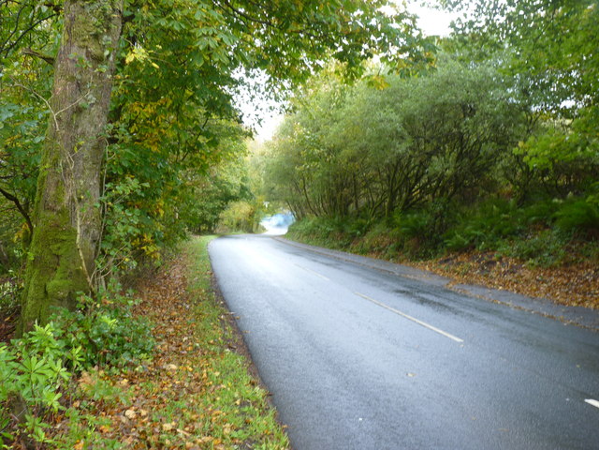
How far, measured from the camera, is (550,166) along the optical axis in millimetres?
12453

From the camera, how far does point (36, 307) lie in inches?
170

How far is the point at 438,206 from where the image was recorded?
1925 centimetres

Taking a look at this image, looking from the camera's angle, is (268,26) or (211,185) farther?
(211,185)

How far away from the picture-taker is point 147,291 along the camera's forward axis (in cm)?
980

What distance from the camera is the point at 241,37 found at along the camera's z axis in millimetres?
7371

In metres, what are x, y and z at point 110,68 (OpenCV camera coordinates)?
(-2.33, -1.93, 4.69)

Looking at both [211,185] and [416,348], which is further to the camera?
[211,185]

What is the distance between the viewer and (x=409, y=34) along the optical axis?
654cm

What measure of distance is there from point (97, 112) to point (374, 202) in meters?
25.4

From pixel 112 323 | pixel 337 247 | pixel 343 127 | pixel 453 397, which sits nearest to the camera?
pixel 112 323

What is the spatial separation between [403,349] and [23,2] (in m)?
8.43

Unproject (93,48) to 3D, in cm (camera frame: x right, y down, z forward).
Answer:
(-242, -207, 445)

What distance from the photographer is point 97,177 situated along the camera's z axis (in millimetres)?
4719

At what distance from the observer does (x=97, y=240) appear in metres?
4.87

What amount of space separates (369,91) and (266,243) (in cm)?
1745

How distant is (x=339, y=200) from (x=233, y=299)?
23.0m

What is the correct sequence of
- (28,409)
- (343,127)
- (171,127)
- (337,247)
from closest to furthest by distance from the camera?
(28,409)
(171,127)
(343,127)
(337,247)

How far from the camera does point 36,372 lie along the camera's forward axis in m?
2.63

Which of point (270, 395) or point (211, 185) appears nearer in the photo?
point (270, 395)

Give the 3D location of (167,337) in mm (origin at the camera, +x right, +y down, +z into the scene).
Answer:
(-2284, 1945, 6539)

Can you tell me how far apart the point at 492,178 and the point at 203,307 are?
710 inches

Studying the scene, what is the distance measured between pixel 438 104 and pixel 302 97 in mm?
9222
